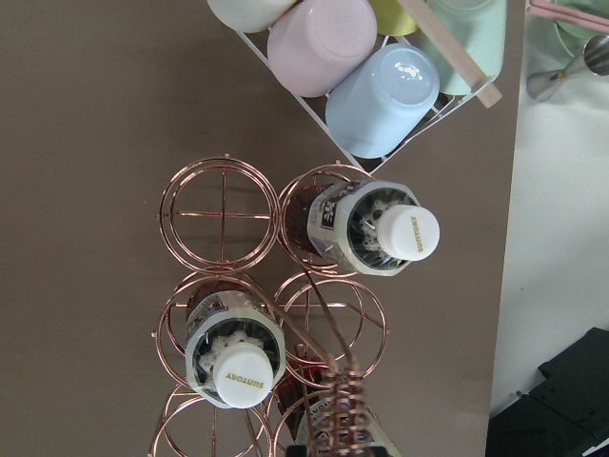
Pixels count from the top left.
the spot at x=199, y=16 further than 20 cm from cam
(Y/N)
Y
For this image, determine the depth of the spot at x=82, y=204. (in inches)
18.3 in
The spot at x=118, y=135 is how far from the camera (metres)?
0.470 m
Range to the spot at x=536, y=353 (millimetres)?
674 mm
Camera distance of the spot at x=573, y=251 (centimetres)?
68.2 cm
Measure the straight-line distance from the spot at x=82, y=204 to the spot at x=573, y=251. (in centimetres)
68.6 cm
